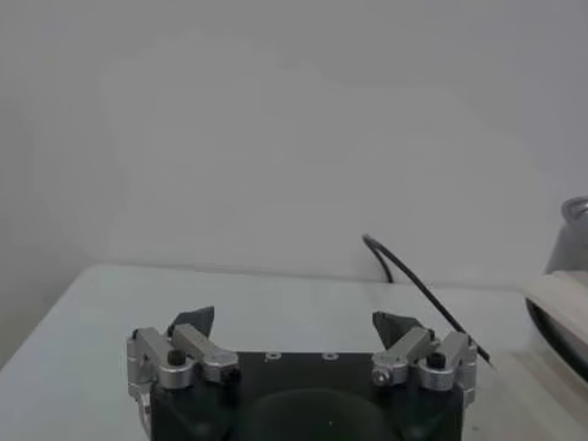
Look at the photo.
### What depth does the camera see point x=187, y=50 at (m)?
Approximately 0.463 m

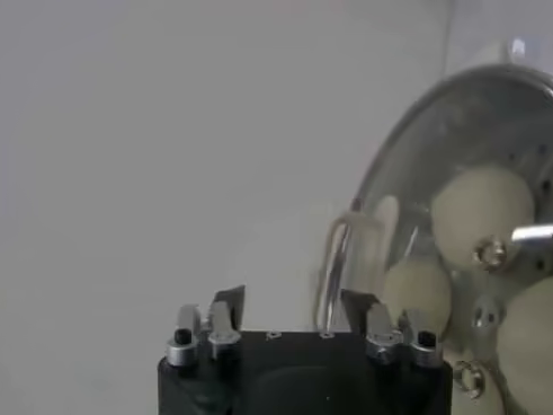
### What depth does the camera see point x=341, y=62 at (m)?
Approximately 0.688 m

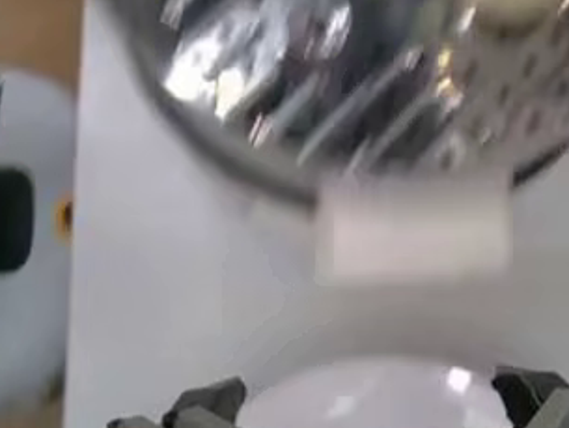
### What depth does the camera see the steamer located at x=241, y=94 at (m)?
Approximately 0.336 m

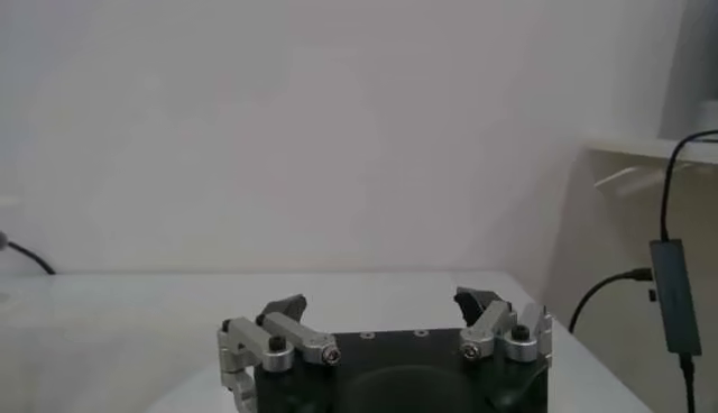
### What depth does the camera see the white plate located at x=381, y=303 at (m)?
Approximately 0.502 m

